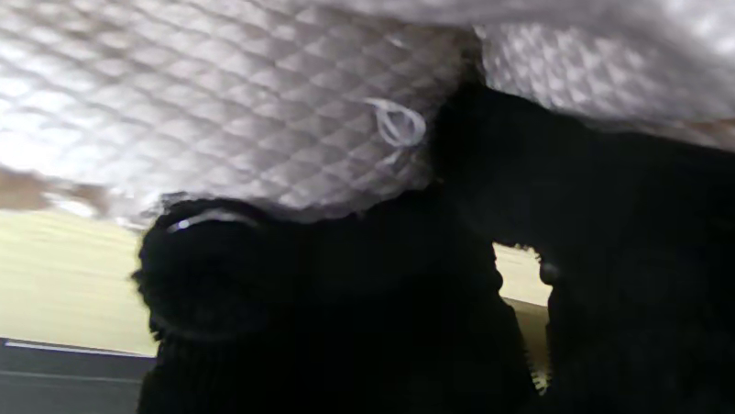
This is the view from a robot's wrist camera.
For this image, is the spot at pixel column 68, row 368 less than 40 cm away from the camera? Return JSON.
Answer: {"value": false}
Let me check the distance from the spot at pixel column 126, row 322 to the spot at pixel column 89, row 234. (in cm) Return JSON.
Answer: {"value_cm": 15.9}
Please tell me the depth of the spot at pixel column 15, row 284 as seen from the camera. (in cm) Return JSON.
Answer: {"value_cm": 26.8}
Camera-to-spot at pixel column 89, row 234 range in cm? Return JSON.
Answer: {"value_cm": 19.0}
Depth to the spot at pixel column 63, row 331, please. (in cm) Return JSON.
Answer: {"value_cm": 38.7}
